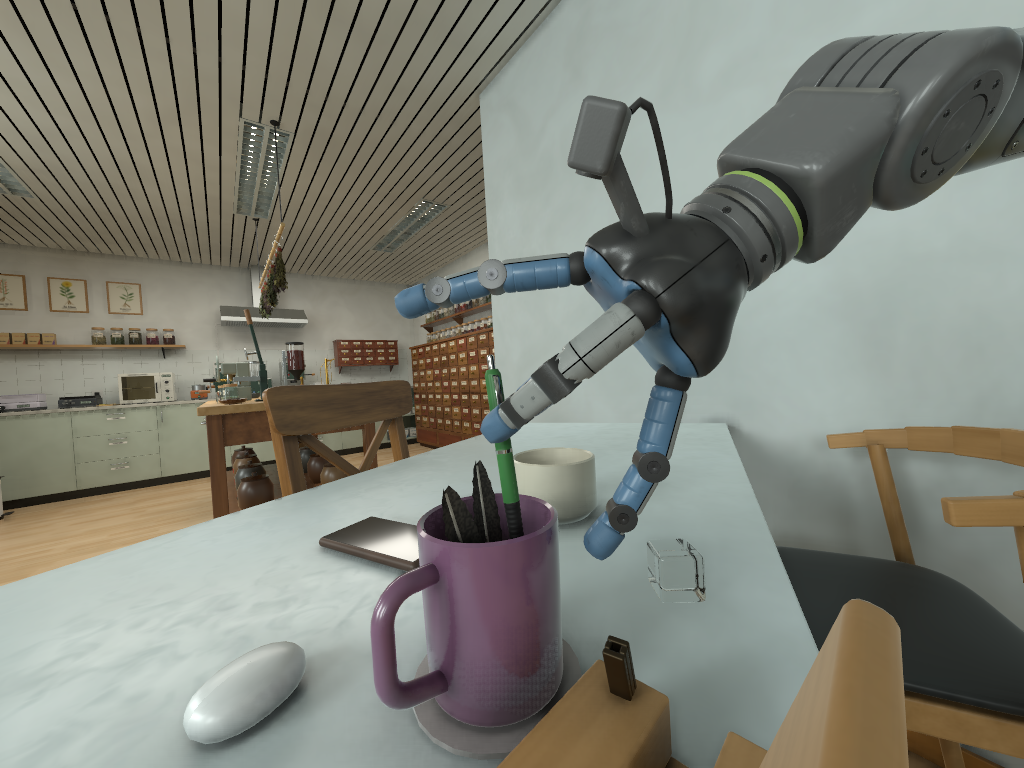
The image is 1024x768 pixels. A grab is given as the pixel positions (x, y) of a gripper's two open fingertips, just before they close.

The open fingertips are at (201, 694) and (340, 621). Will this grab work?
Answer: No

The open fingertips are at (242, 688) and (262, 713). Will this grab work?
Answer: No

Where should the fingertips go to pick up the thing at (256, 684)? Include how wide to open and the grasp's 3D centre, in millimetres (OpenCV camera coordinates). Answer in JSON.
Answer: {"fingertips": [[153, 758], [325, 657]], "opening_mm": 84, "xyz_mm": [-152, 185, 222]}

